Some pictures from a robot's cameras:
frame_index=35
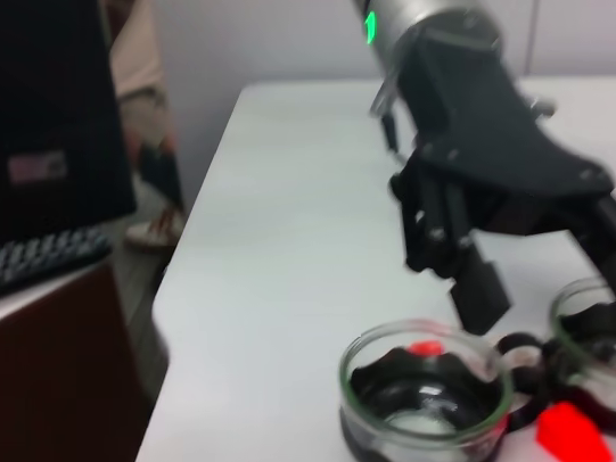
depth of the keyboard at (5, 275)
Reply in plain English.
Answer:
Depth: 0.738 metres.
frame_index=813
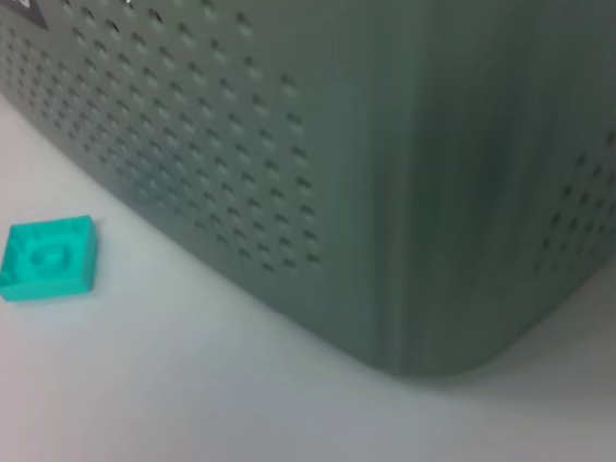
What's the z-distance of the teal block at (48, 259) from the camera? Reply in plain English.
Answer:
0.255 metres from the camera.
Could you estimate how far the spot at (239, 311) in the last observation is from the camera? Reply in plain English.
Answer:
Maybe 0.241 metres.
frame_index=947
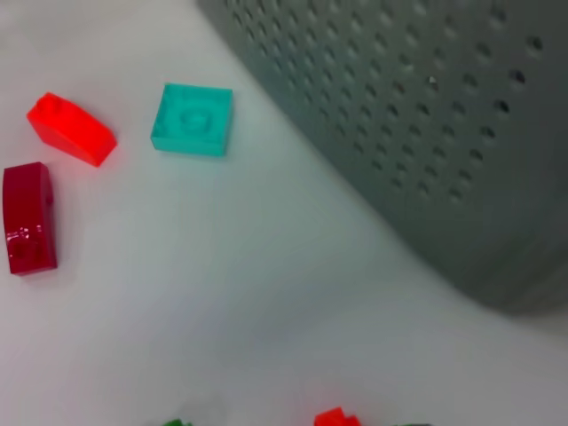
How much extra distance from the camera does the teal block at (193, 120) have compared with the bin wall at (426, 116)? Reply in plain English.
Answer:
0.092 metres more distance.
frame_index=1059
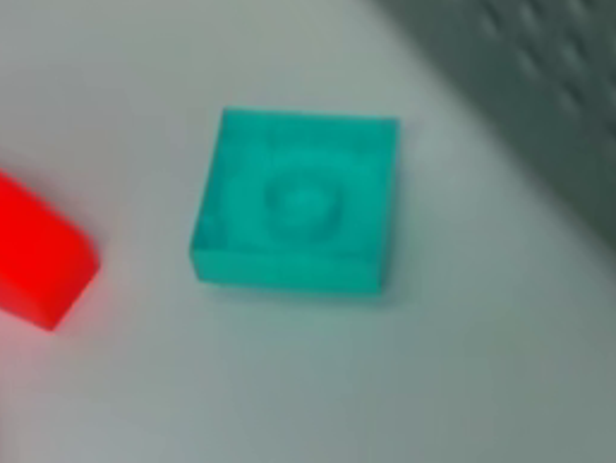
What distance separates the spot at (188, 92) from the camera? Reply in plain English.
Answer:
Its depth is about 0.276 metres.
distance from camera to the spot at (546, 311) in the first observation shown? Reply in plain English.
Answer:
0.406 metres.
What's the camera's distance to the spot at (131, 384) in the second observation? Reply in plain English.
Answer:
Roughly 0.228 metres from the viewpoint.
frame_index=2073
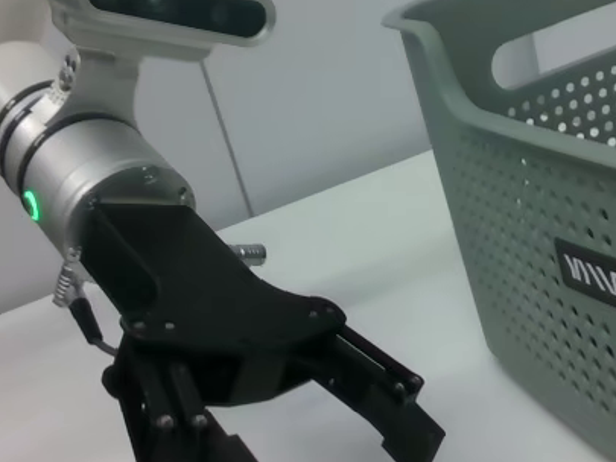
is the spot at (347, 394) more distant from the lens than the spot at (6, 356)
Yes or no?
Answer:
no
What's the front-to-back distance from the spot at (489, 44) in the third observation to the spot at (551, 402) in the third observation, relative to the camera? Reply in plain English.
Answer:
The spot at (551, 402) in the third observation sits 0.075 metres further back.
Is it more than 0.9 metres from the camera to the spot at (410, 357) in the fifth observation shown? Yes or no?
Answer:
no
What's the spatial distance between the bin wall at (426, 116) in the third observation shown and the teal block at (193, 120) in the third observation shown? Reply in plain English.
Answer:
That's roughly 0.124 metres.
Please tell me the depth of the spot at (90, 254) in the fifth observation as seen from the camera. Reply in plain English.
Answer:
Maybe 0.396 metres.
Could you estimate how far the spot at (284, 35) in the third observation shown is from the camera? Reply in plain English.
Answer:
Roughly 0.193 metres.
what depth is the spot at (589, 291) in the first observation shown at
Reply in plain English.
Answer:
The depth is 0.368 metres.
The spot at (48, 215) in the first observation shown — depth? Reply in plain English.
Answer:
The camera is 0.715 metres from the spot at (48, 215) in the first observation shown.
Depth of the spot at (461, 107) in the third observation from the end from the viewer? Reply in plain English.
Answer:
0.136 metres.
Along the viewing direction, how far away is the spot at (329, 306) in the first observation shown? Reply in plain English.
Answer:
Around 0.420 metres.
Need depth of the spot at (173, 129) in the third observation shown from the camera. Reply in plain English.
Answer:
It's roughly 0.241 metres from the lens.
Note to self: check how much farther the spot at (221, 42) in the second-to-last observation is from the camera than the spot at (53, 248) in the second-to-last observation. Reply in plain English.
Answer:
It's 0.038 metres farther away.
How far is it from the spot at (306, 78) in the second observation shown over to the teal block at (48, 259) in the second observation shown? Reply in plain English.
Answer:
~0.168 metres
